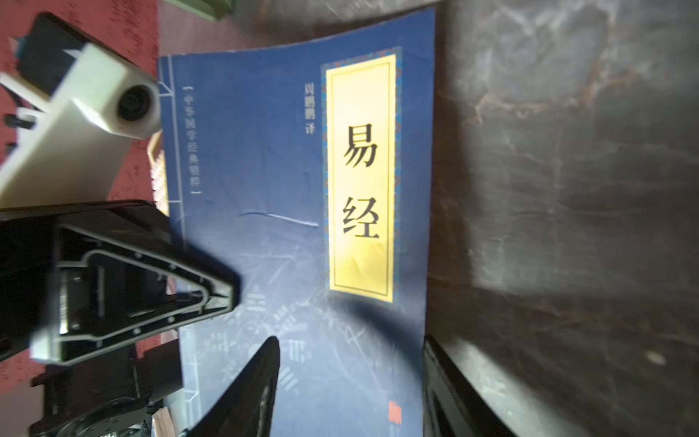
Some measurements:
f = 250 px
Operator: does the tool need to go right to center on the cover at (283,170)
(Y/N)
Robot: N
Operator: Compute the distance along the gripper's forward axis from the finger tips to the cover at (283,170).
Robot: about 1.9 inches
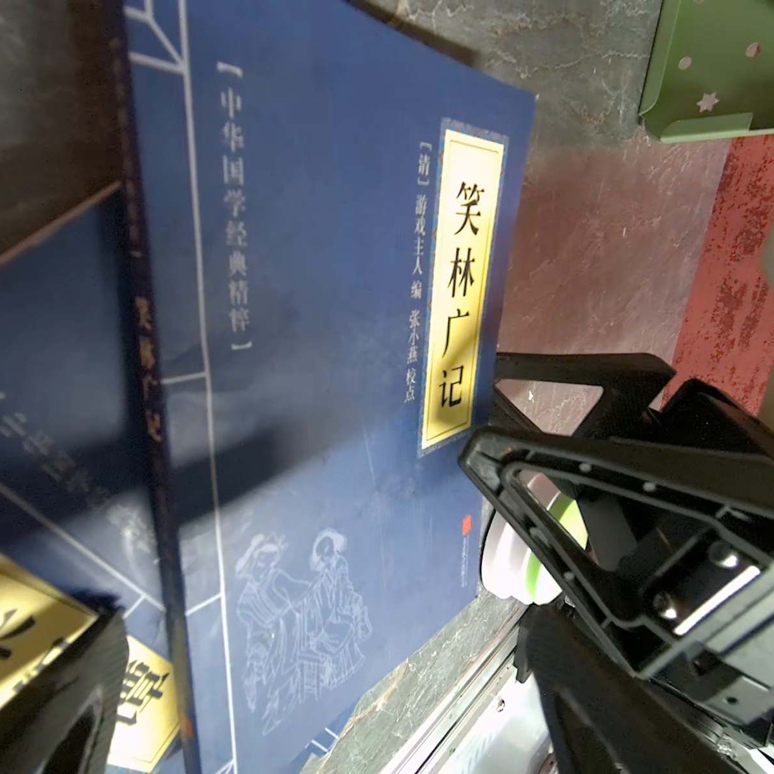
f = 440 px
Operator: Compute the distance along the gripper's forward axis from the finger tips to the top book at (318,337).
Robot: about 1.6 inches
